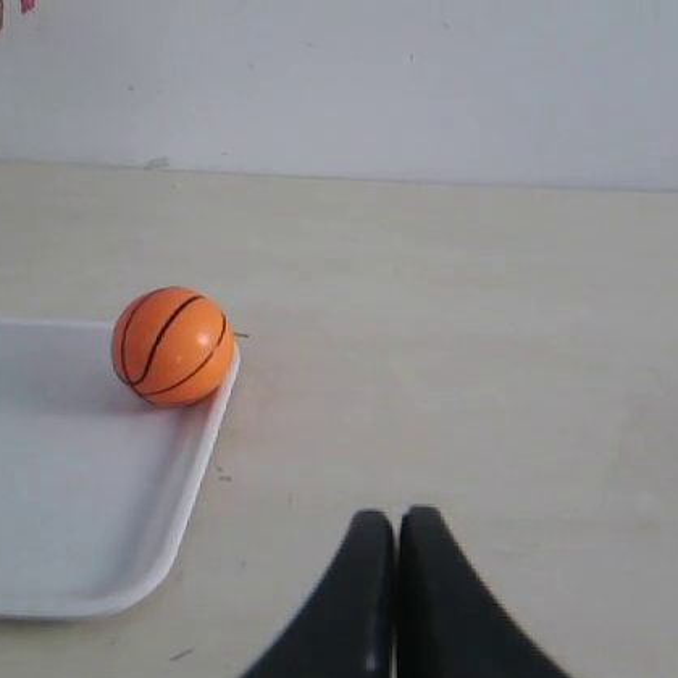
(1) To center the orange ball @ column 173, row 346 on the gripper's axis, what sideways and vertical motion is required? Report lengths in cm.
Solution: left 10.5 cm, down 5.8 cm
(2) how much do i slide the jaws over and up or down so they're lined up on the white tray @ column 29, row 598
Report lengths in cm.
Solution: left 14.5 cm, down 13.1 cm
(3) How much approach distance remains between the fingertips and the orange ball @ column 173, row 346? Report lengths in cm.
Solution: 26.0 cm
